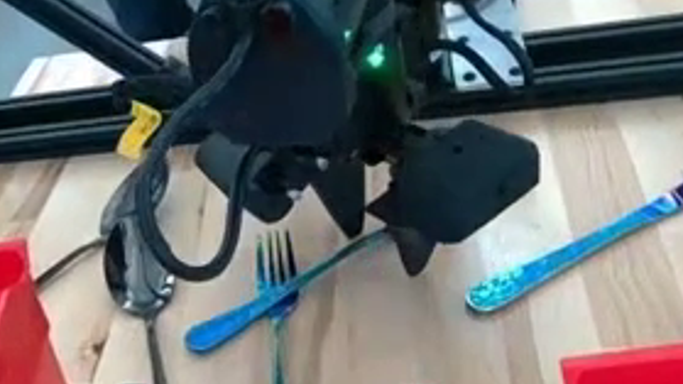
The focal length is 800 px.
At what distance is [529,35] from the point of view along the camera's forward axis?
24.47 inches

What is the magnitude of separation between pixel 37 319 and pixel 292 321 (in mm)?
142

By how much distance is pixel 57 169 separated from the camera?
1.976 ft

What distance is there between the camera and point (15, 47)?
124.37 inches

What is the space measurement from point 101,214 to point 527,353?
0.30 meters

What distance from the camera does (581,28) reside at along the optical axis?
618 mm

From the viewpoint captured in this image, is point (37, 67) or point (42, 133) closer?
point (42, 133)

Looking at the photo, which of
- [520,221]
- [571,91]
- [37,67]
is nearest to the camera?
[520,221]

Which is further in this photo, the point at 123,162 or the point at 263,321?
the point at 123,162

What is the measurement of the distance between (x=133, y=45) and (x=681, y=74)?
364 mm

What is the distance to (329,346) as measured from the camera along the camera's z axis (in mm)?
424

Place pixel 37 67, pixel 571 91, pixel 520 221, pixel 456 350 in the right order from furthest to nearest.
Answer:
pixel 37 67 → pixel 571 91 → pixel 520 221 → pixel 456 350

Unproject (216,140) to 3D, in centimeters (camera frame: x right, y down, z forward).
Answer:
(-6.0, -2.4, 38.0)

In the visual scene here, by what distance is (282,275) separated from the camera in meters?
0.47

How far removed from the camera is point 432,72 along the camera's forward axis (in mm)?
590

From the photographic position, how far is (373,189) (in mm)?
527

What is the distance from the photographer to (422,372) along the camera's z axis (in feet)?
1.32

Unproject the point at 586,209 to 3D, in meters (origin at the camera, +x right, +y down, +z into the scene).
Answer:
(0.137, 0.012, 0.489)

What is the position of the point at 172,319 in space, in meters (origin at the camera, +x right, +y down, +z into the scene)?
(-0.099, 0.074, 0.454)

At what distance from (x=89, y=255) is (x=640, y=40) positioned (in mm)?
406

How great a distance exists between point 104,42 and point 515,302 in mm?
330

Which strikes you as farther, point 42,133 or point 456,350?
point 42,133

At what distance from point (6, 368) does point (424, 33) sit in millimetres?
356
